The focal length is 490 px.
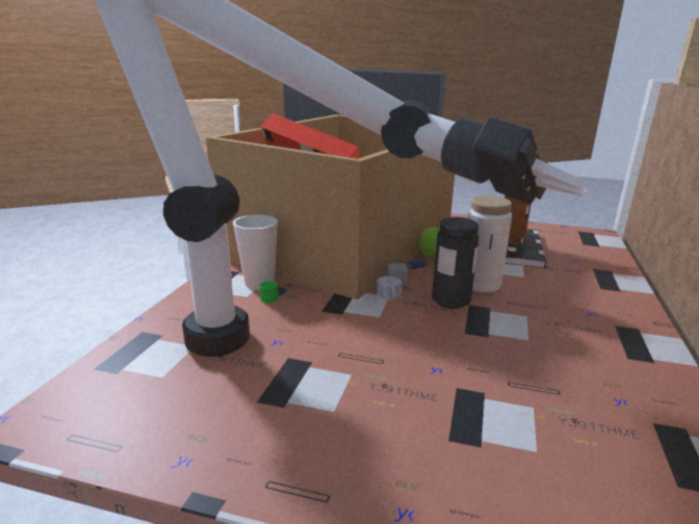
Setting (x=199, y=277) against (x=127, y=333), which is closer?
(x=199, y=277)

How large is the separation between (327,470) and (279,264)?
1.427 feet

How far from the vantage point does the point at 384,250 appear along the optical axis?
82.2 cm

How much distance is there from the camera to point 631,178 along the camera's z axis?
198.2cm

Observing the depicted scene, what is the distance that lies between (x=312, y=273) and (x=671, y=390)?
1.721 ft

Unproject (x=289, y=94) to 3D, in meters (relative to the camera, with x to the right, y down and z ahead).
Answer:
(-0.277, -0.782, 2.304)

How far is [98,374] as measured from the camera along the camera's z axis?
1.969 feet

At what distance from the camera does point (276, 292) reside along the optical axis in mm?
765

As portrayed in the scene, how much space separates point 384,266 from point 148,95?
0.450 metres

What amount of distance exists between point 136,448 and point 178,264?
94.39 inches

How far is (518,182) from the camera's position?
53.5 cm

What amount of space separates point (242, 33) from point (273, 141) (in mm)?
345

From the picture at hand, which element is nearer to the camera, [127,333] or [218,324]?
[218,324]

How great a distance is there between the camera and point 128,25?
50.4 cm

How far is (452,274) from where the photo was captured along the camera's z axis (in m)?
0.725

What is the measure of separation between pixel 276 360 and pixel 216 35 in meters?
0.381

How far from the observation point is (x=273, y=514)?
0.423m

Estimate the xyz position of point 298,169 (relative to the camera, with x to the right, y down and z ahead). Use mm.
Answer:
(-78, -140, 753)

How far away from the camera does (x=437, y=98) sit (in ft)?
6.954

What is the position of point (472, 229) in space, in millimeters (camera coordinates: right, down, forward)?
(178, -47, 702)
